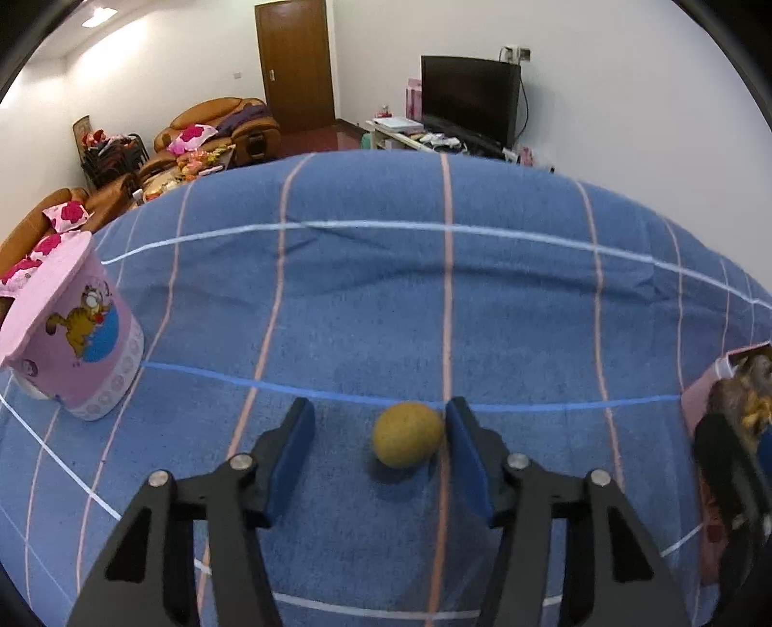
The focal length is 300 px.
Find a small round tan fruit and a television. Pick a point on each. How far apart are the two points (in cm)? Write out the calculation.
Small round tan fruit: at (408, 432), depth ≈ 9.9 cm
Television: at (470, 96), depth ≈ 109.2 cm
Offset across the image ≈ 129.8 cm
Depth offset = 109.2 − 9.9 = 99.3 cm
Straight-line distance = √(offset across the image² + depth offset²) = √(129.8² + 99.3²) = 163.4 cm
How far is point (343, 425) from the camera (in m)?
0.119
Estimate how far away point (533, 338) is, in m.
0.135
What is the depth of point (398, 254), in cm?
14.4
